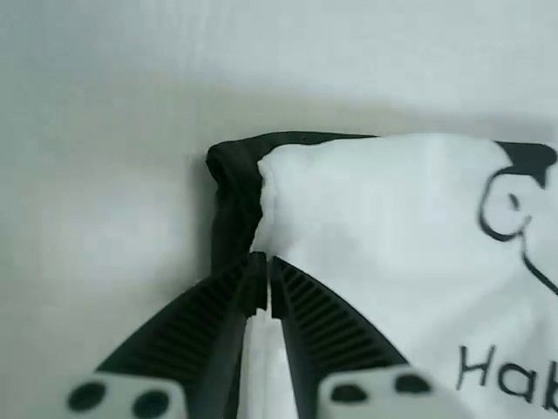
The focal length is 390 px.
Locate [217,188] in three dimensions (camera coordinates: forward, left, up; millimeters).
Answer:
(159, 28, 9)

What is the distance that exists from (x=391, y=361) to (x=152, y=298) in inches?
4.55

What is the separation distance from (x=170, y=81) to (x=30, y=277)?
3.90 inches

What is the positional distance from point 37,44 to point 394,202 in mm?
146

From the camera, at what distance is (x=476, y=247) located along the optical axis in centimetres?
16.4

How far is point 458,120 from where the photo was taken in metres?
0.161

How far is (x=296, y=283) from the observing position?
0.116 m

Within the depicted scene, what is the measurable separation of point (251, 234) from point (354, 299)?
0.163 ft

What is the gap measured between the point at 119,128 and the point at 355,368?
0.405 feet

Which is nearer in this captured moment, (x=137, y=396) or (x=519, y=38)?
(x=137, y=396)

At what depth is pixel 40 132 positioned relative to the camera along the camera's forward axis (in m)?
0.151

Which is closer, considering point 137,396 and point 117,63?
point 137,396

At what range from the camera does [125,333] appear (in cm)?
17.1

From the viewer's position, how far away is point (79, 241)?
16.1cm

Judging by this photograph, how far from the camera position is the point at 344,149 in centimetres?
14.9

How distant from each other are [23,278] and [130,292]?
0.141 ft

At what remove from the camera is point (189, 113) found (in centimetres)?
15.3

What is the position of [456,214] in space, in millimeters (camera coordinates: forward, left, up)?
(160, -68, -2)

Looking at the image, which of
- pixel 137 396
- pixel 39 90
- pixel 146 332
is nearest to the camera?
pixel 137 396

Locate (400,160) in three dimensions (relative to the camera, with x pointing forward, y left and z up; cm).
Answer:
(15.2, -4.4, 1.9)

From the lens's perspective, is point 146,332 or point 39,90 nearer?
point 146,332

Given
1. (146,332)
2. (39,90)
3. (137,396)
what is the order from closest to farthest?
(137,396) → (146,332) → (39,90)

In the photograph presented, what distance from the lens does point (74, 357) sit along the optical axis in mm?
172
